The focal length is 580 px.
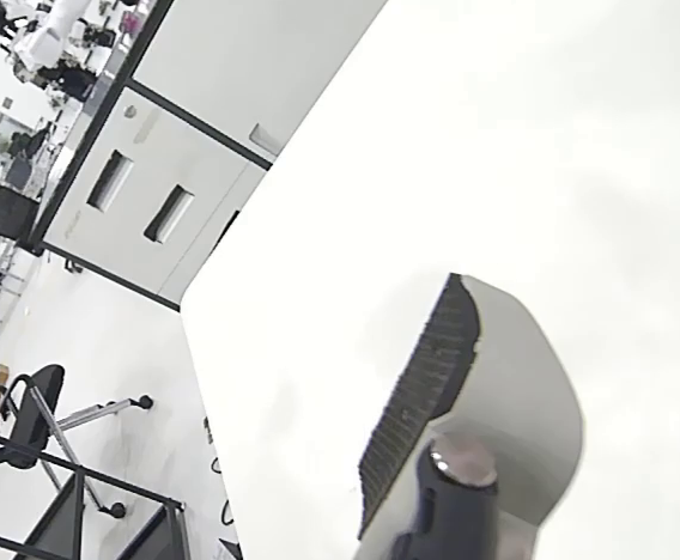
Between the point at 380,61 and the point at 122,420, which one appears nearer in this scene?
the point at 380,61

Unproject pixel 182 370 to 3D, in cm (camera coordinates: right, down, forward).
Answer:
(-66.5, 38.2, 233.6)

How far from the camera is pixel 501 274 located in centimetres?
44.9

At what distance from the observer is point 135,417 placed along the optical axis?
2.456 metres

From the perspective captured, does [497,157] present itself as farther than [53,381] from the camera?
No

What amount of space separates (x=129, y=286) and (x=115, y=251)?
3.65 inches

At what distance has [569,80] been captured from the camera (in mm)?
486

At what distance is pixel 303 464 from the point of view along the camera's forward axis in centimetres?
50.0

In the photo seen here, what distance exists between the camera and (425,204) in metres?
0.543

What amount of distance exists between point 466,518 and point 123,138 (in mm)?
1016

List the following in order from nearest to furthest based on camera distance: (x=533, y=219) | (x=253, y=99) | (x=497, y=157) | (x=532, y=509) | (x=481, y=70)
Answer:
(x=532, y=509), (x=533, y=219), (x=497, y=157), (x=481, y=70), (x=253, y=99)

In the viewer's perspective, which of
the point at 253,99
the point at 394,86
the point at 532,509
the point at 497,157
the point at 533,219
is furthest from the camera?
the point at 253,99

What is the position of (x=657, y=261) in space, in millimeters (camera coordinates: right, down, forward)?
(170, -10, 372)

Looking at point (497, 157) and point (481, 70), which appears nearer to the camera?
point (497, 157)

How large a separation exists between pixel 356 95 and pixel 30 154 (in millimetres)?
6010

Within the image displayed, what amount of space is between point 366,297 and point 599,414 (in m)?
0.228

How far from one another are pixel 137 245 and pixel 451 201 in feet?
2.487

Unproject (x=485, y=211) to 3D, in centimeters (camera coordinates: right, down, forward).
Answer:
(10.4, -5.2, 48.7)

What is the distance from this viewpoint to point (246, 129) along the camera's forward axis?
1.037 meters

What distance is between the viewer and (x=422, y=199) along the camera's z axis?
1.808 feet

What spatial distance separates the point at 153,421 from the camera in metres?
2.318

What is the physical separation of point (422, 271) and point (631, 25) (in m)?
0.223

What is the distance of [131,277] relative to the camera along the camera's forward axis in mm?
1132
